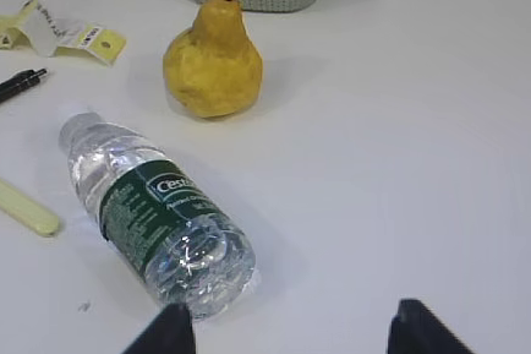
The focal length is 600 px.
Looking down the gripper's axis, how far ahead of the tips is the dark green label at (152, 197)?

21.0 cm

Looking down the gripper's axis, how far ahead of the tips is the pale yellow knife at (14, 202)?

26.5 cm

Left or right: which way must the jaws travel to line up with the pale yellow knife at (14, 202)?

left

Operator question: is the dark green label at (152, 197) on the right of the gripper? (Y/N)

N

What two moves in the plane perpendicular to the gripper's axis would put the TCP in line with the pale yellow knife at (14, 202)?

17.6 cm left and 9.8 cm down

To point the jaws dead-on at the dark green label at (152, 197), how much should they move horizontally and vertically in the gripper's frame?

7.3 cm left and 7.0 cm down

